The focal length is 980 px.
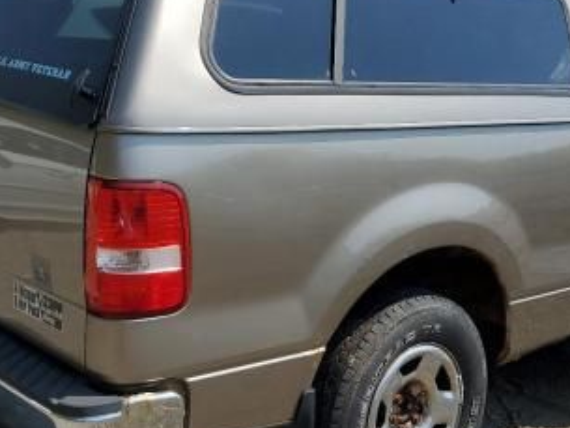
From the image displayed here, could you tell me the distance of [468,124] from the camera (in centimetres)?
334

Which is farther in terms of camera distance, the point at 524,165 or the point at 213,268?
the point at 524,165

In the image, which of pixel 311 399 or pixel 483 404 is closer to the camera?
pixel 311 399

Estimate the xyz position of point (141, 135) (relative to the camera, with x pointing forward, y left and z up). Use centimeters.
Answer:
(257, 37, 20)

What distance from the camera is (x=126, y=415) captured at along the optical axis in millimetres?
2663

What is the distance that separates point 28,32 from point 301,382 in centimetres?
138

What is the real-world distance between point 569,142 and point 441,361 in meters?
0.99

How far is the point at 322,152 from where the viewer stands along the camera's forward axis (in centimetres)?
291

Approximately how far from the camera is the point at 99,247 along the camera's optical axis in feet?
8.58

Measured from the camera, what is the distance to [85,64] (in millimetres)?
2759

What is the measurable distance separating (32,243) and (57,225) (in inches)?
6.1

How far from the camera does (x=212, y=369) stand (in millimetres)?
2814

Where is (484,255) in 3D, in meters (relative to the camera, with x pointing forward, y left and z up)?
(3.47, -0.72, -0.15)

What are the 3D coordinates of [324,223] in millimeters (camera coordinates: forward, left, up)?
(2932, -119, -28)

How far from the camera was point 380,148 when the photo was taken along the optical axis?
3060 millimetres

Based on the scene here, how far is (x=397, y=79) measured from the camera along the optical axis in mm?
3210

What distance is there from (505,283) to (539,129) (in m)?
0.59

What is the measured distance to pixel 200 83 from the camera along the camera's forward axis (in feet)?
8.84

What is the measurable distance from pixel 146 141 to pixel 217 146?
208 mm

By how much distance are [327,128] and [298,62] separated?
0.72 ft
